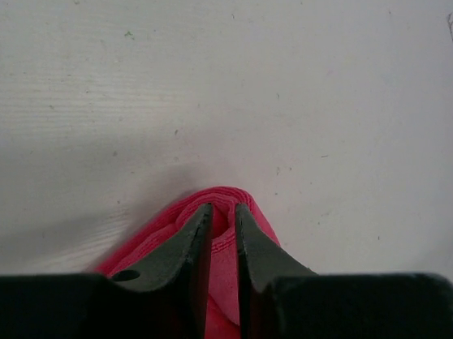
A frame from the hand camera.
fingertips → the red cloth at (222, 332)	140 mm
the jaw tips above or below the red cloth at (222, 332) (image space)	above
